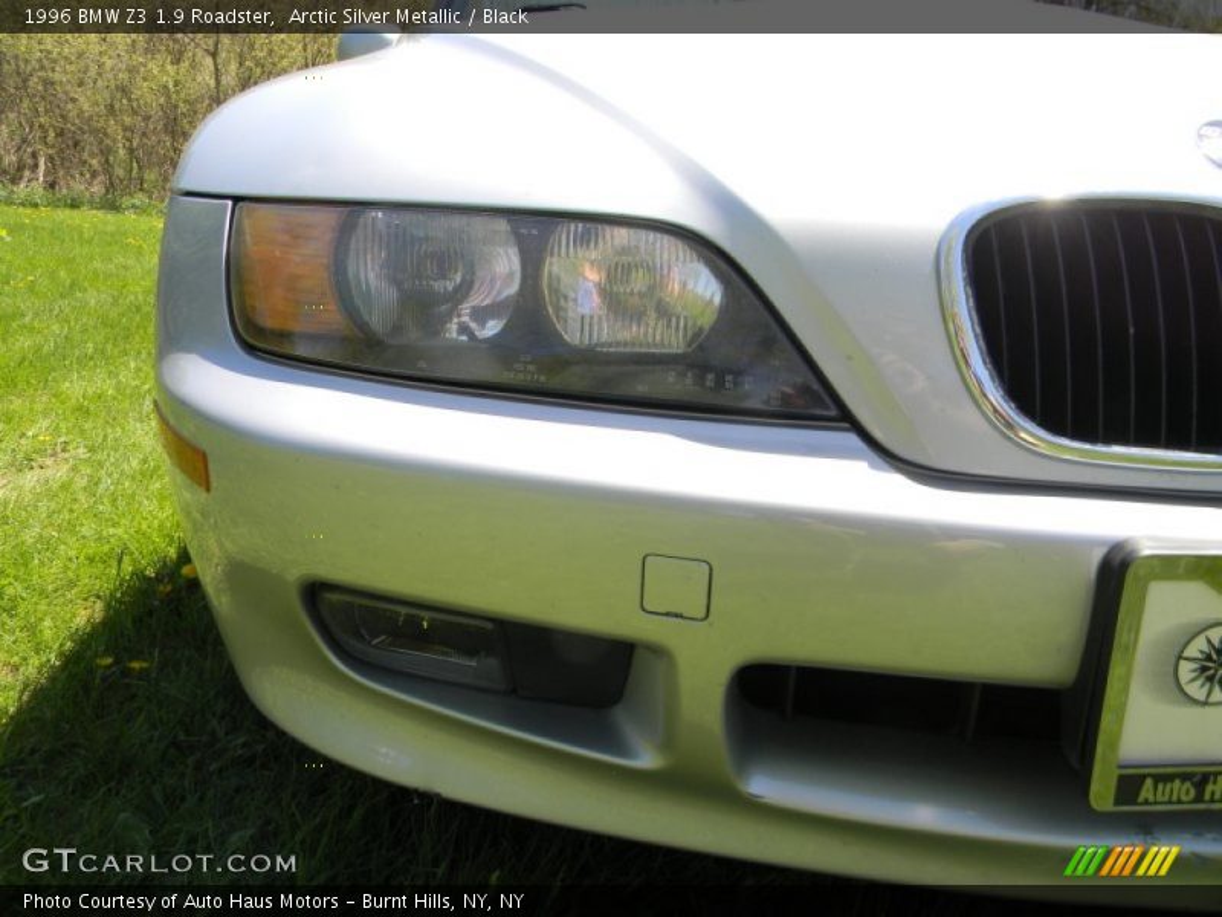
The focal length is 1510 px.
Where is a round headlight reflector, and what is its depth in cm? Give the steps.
Pixel: (429, 275)
Endpoints: (339, 271), (520, 278)
Apparent size = √((520 − 339)² + (278 − 271)²) = 181 px
Actual size ≈ 14.0 cm
Depth = focal length × actual size ÷ apparent size = 1510 × 14.0 ÷ 181 = 116.8 cm
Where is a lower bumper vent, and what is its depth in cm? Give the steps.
Pixel: (903, 702)
Endpoints: (738, 686), (1059, 717)
Apparent size = √((1059 − 738)² + (717 − 686)²) = 322 px
Actual size ≈ 25.1 cm
Depth = focal length × actual size ÷ apparent size = 1510 × 25.1 ÷ 322 = 117.7 cm
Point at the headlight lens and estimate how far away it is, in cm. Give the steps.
Pixel: (515, 309)
Endpoints: (231, 263), (813, 373)
Apparent size = √((813 − 231)² + (373 − 263)²) = 592 px
Actual size ≈ 45.3 cm
Depth = focal length × actual size ÷ apparent size = 1510 × 45.3 ÷ 592 = 115.5 cm
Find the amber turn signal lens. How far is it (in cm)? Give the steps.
Pixel: (287, 269)
Endpoints: (274, 205), (301, 333)
Apparent size = √((301 − 274)² + (333 − 205)²) = 131 px
Actual size ≈ 10.4 cm
Depth = focal length × actual size ÷ apparent size = 1510 × 10.4 ÷ 131 = 119.9 cm
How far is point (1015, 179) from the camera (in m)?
1.093
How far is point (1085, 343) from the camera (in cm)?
112.8
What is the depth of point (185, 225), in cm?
127.3
